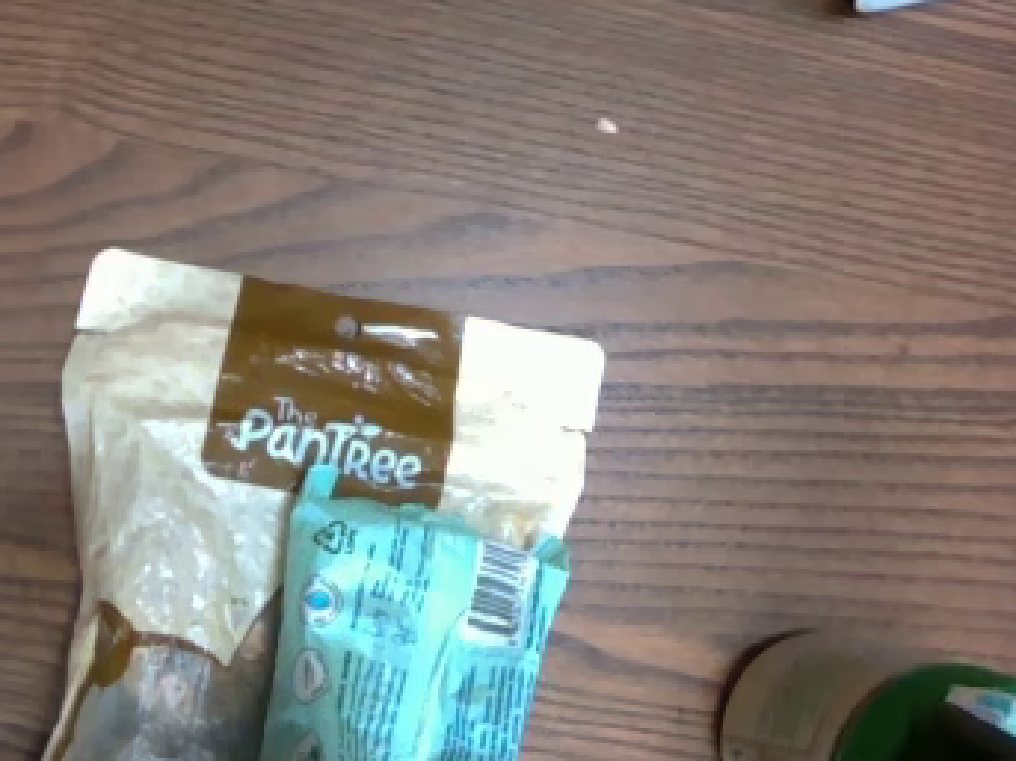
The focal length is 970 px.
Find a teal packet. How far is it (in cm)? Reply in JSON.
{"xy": [419, 602], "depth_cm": 24.9}
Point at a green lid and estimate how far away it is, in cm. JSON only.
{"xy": [866, 735], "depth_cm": 22.4}
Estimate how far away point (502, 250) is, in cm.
30.2
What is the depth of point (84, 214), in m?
0.289
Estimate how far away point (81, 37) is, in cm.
29.3
